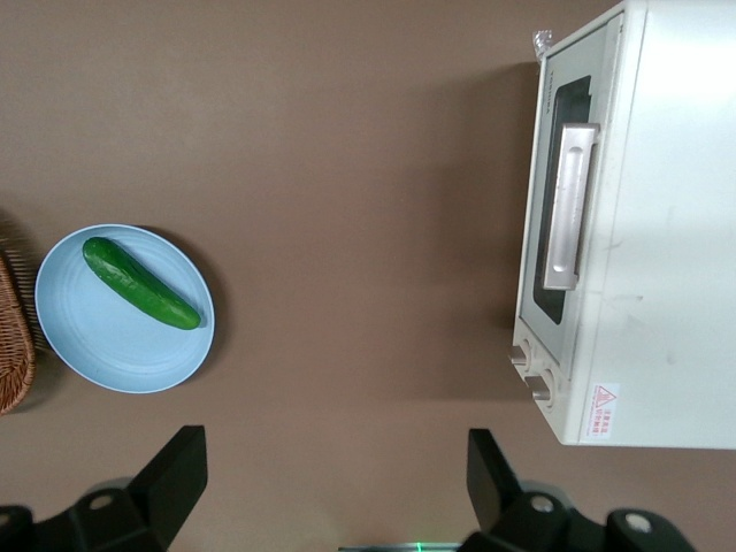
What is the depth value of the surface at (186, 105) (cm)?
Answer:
approximately 51.5 cm
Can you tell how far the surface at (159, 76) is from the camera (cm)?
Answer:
approximately 50.6 cm
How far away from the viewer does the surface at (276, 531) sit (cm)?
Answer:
approximately 67.8 cm
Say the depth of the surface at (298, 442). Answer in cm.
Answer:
approximately 63.5 cm
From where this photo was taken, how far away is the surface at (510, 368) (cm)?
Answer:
approximately 60.3 cm
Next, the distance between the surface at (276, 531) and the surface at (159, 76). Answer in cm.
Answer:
approximately 65.6 cm
